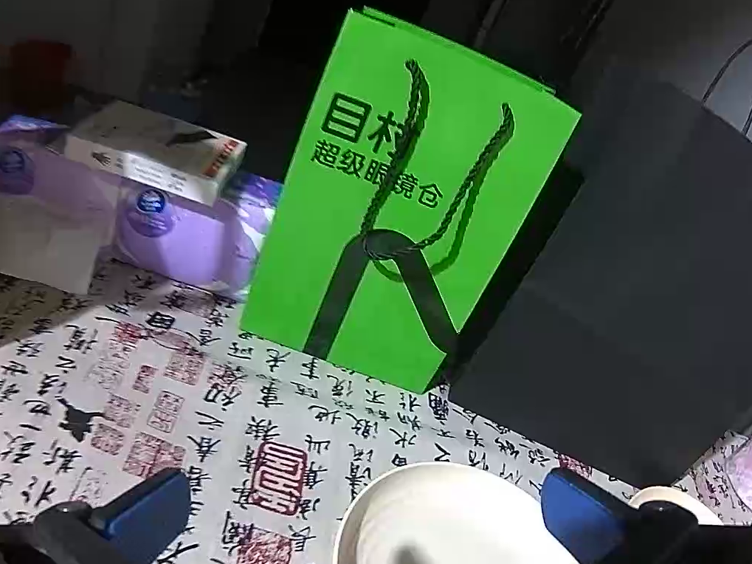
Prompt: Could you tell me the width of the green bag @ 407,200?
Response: About 7.0 inches

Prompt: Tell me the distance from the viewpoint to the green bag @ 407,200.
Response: About 15.6 inches

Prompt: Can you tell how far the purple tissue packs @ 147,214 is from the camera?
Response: About 17.2 inches

